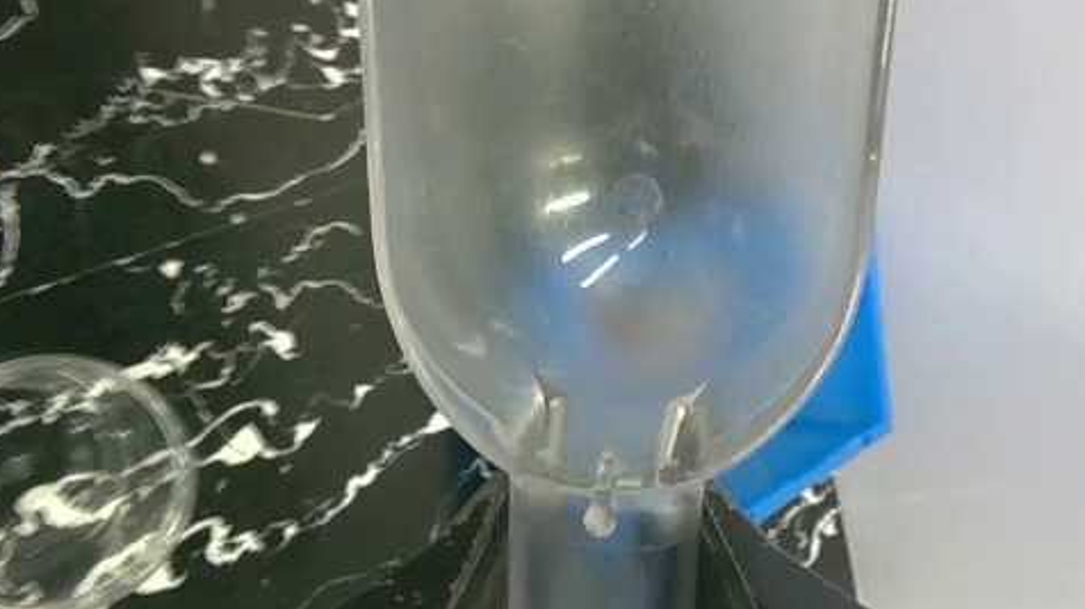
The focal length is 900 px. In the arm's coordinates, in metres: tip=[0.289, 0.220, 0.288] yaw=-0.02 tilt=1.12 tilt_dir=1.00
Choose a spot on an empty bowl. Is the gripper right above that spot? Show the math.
Empty bowl: at (39, 489)
Going straight down, the gripper lands at: (80, 425)
Error right in the picture: about -0.014 m
Error up in the picture: about -0.023 m
Picture right, in the arm's axes = (cos(yaw), sin(yaw)) = (cos(-0.02), sin(-0.02)) = (1.000, -0.020)
Picture up, in the arm's axes = (-sin(yaw), cos(yaw)) = (0.020, 1.000)
Move = error right * picture right + error up * picture up = -0.014 * (1.000, -0.020) + (-0.023) * (0.020, 1.000) = (-0.014, -0.023) m
New position = tip + move = (0.289, 0.220) + (-0.014, -0.023) = (0.275, 0.197) m
Length of the move = sqrt((-0.014)^2 + (-0.023)^2) = 0.027 m
Lined up (within 0.02 m)? 0.027 >= 0.02, so no
